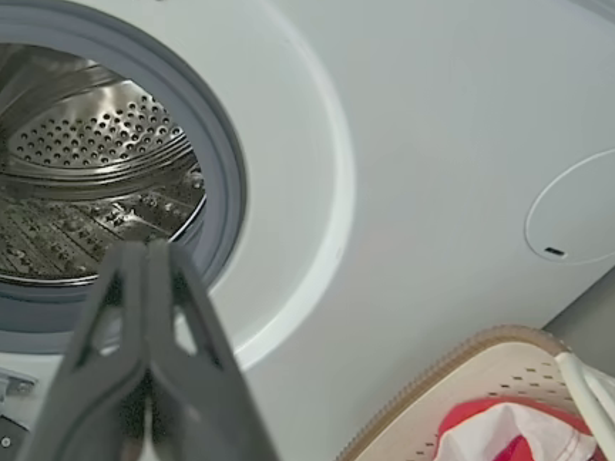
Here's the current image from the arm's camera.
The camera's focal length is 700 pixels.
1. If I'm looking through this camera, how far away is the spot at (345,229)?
Depth: 553 mm.
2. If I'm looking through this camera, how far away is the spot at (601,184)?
Depth: 571 mm.
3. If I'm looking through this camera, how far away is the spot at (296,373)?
Depth: 654 mm.
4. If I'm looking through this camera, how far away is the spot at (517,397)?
Depth: 593 mm.
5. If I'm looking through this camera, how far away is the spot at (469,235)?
Depth: 580 mm.
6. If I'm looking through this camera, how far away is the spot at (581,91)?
Depth: 514 mm.
